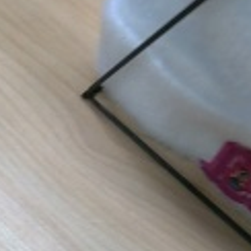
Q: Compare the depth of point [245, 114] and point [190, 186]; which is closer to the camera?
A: point [245, 114]
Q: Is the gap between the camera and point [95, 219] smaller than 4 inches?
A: no
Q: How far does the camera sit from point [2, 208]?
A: 9.3 inches
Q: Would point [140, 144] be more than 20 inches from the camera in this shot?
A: no
